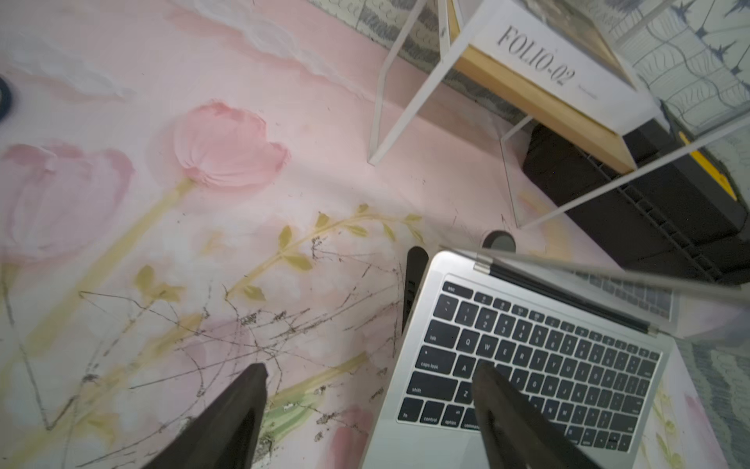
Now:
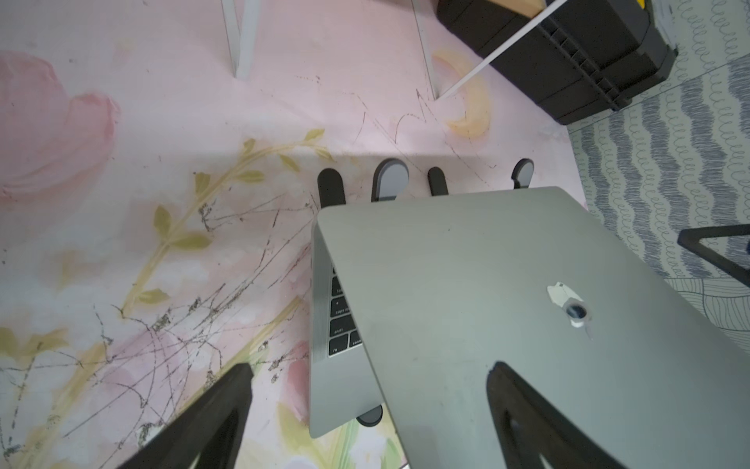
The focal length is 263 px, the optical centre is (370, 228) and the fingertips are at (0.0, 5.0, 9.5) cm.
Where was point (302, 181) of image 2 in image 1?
[395, 249]
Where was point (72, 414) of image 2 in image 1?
[147, 369]
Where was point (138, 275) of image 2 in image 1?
[251, 270]
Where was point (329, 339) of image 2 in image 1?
[404, 397]
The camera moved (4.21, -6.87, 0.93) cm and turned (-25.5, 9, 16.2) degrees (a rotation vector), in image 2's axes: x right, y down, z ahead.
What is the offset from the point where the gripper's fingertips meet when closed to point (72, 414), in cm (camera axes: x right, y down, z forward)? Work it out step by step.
Match in image 1: (147, 369)
Lens distortion: small
Without the rotation = (147, 369) rotated by (25.5, -9, -16.2) degrees = (148, 307)
Disparity in y = 307 - 414 = -107 px
Pixels from centre = 307 - 228 = 79 px
Depth = (focal length * move down - pixels from centre * move ahead) / disparity = (263 * (-6.87) - 79 * 0.93) / (-107) = (-1806.81 - 73.47) / (-107) = -1880.28 / (-107) = 17.6 cm
Right of the camera ~ -20.0 cm
Down from the camera ~ 11.7 cm
Offset = (right, down, depth) - fingertips = (-20.0, 11.7, 17.6) - (0.0, 5.0, 9.5) = (-20.0, 6.7, 8.1) cm
Between the fingers? no
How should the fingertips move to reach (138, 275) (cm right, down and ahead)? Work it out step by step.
Match in image 1: (251, 270)
Lens distortion: small
Without the rotation = (251, 270) rotated by (25.5, -9, -16.2) degrees = (198, 192)
Disparity in y = 192 - 275 = -83 px
Pixels from centre = 192 - 228 = -36 px
Depth = (focal length * move down - pixels from centre * move ahead) / disparity = (263 * (-6.87) - (-36) * 0.93) / (-83) = (-1806.81 - (-33.48)) / (-83) = -1773.33 / (-83) = 21.4 cm
Right of the camera ~ -18.9 cm
Down from the camera ~ 3.6 cm
Offset = (right, down, depth) - fingertips = (-18.9, 3.6, 21.4) - (0.0, 5.0, 9.5) = (-18.9, -1.4, 11.9) cm
Between the fingers? no
